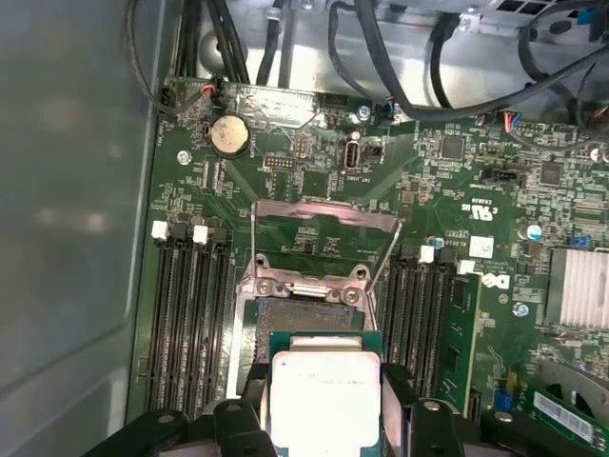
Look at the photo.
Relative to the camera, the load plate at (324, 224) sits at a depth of 8.3 inches.
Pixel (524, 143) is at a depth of 7.8 inches.
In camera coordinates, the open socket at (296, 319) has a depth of 8.1 inches.
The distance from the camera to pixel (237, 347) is 8.1 inches.
